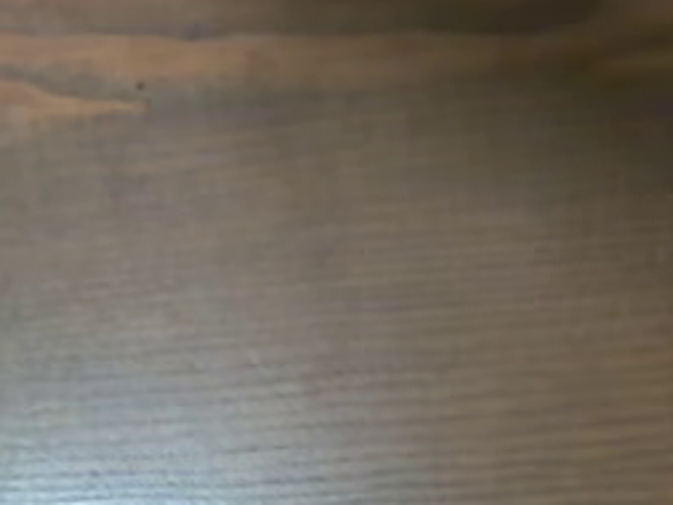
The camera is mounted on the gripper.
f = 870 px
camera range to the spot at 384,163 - 27.6 cm
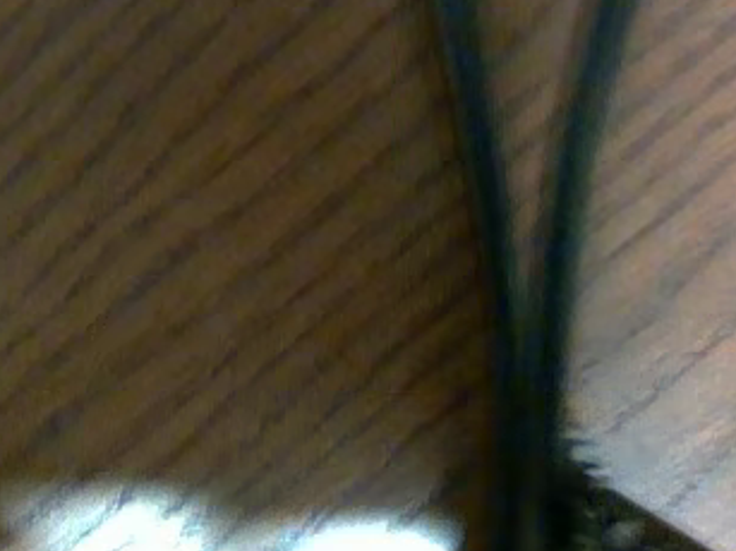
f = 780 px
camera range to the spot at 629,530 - 8.7 cm
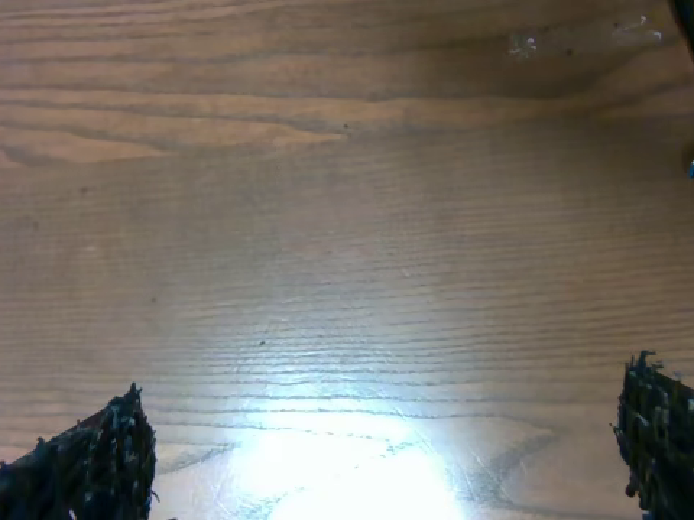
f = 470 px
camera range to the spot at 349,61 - 26.9 cm
